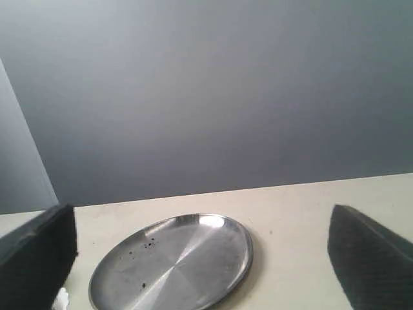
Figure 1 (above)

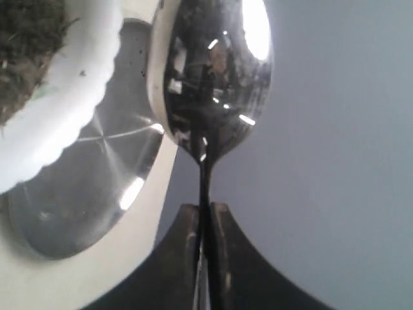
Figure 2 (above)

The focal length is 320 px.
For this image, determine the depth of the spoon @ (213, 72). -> 0.111 metres
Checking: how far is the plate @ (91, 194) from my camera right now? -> 0.334 metres
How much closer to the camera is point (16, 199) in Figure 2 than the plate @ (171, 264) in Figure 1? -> 0.248 metres
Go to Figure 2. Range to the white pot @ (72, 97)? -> 0.153 metres
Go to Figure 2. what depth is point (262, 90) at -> 0.120 metres
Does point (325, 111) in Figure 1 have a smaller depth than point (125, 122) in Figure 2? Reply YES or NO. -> NO
